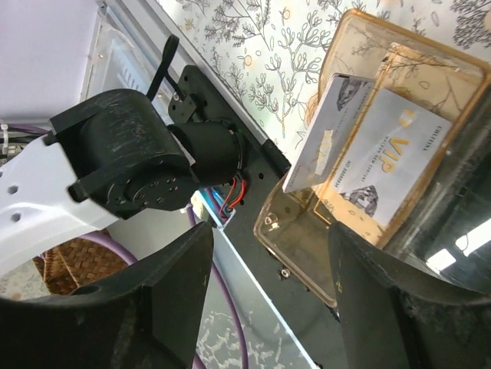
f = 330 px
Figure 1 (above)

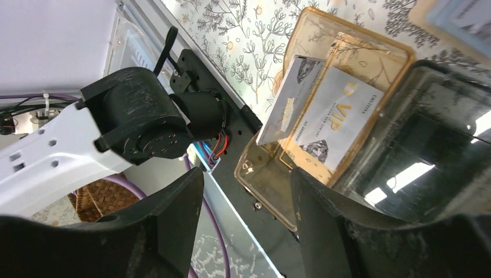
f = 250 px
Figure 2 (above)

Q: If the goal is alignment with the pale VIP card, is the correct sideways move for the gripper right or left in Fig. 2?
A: right
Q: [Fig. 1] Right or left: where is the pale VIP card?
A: right
